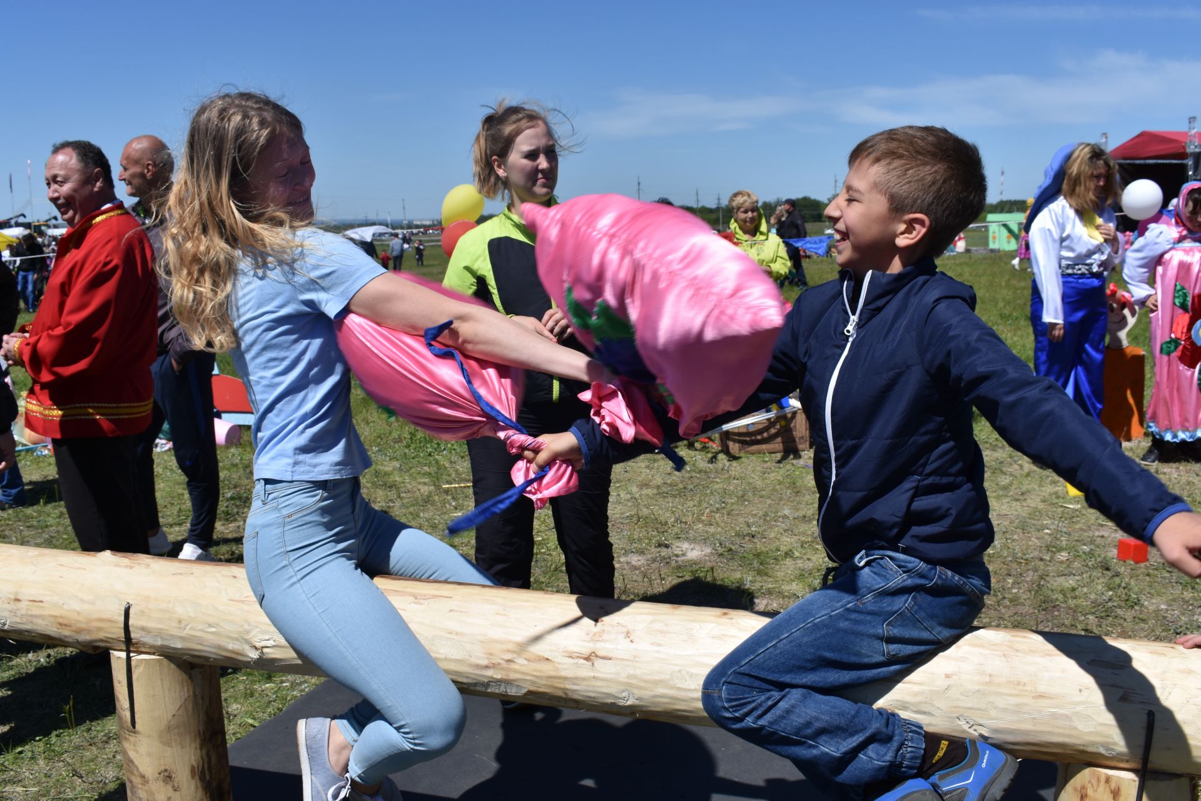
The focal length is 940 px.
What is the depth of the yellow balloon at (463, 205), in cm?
560.2
